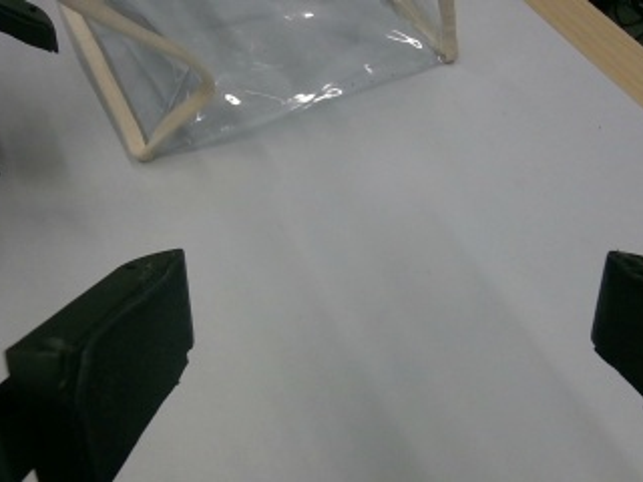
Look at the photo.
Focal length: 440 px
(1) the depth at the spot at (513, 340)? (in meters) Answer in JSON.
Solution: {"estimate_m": 0.232}
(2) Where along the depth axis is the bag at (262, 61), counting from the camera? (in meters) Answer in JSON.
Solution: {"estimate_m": 0.329}
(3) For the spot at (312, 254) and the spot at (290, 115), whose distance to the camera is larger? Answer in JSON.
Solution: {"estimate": "spot at (290, 115)"}
